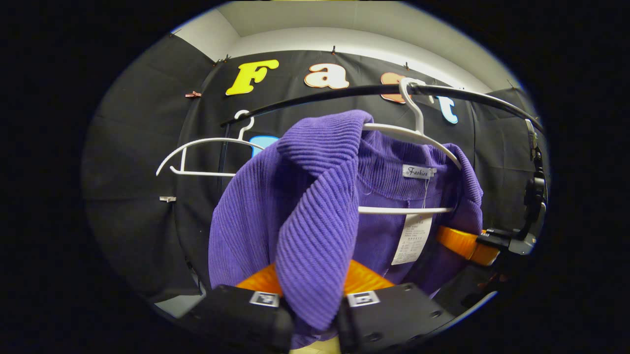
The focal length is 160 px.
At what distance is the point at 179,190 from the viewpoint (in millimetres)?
718

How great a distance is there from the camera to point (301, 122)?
0.12 meters

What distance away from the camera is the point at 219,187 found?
1.440 feet

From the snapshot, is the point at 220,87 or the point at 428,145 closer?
the point at 428,145

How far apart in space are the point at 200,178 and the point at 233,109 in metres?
0.47

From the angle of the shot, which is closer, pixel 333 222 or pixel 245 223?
pixel 333 222

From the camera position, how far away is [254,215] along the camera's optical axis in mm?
126

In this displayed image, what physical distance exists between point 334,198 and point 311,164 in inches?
1.03

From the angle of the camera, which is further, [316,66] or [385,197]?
[316,66]

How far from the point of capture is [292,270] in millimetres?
65

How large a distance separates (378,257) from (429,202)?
0.11 m

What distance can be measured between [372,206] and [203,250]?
3.385 feet

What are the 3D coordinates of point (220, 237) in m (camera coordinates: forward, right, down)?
(0.117, -0.087, 0.061)

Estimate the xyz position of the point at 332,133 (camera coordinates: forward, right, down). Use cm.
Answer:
(9.9, 1.2, -3.4)

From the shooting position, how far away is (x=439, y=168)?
0.546 ft

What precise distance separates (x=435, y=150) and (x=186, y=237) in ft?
4.07

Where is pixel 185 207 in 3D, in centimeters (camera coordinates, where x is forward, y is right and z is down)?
(71.4, -80.0, 19.5)

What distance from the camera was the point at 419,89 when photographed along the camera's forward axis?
0.428 feet

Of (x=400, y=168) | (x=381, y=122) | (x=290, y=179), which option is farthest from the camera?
(x=381, y=122)

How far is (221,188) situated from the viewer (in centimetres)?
44.4

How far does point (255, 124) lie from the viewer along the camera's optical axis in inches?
27.13

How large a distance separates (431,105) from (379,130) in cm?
76.7

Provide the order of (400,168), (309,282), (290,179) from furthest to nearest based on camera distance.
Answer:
(400,168), (290,179), (309,282)
